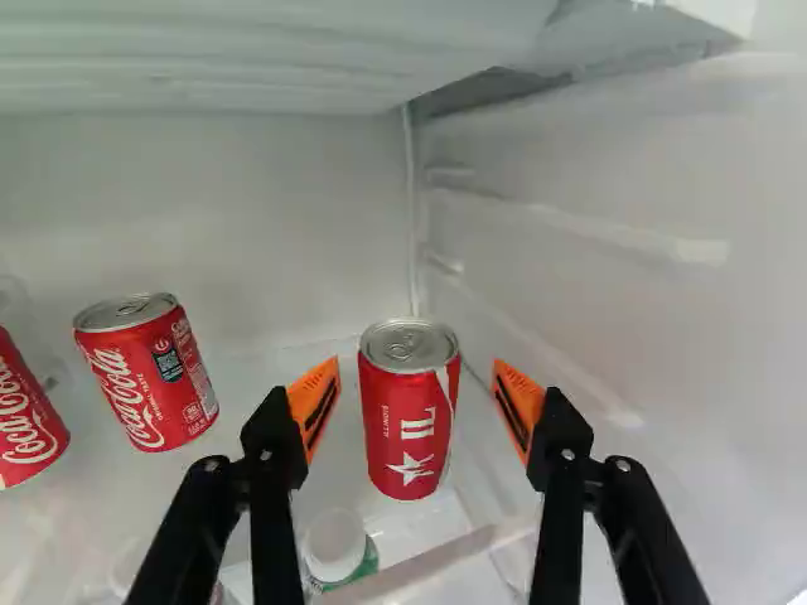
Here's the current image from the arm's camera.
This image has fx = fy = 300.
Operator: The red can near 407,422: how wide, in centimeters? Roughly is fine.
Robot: 5 cm
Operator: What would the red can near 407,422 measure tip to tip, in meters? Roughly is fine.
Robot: 0.11 m
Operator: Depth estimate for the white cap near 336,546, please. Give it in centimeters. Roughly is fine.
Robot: 19 cm
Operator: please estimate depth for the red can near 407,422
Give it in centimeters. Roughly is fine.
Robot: 16 cm
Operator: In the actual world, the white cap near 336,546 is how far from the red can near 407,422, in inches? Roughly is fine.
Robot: 4 in
